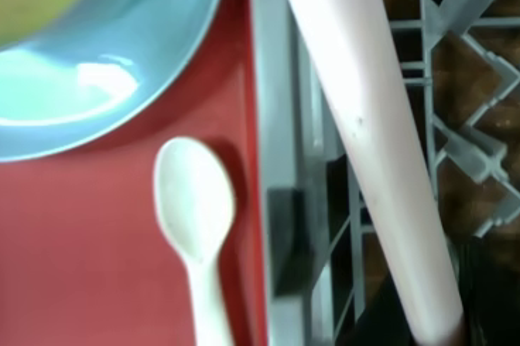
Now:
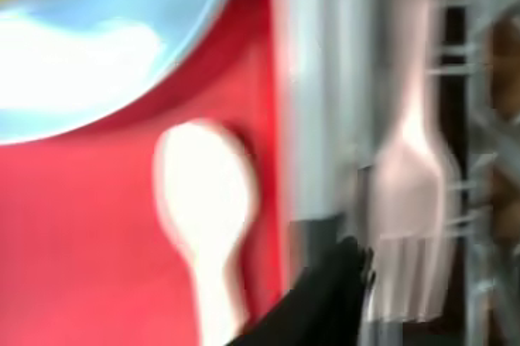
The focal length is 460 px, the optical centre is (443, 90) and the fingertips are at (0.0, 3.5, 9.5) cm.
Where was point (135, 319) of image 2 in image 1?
[131, 323]
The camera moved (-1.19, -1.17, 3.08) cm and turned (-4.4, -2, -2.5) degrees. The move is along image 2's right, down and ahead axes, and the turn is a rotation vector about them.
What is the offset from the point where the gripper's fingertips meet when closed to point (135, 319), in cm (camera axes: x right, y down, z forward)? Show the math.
Same point in image 1: (131, 323)
Lens distortion: small
With the camera's turn undone = (131, 323) rotated by (4.4, 2, 2.5) degrees = (155, 263)
Shift in y = 263 - 319 = -56 px
Pixels from centre = 263 - 90 = 173 px
Depth = (focal length · move down - pixels from centre · move ahead) / shift = (460 · (-1.17) - 173 · 3.08) / (-56) = (-538.2 - 532.84) / (-56) = -1071.04 / (-56) = 19.1 cm
Right of the camera ≈ -13.0 cm
Down from the camera ≈ 9.7 cm
Offset = (right, down, depth) - fingertips = (-13.0, 9.7, 19.1) - (0.0, 3.5, 9.5) = (-13.0, 6.2, 9.6) cm
Between the fingers? no
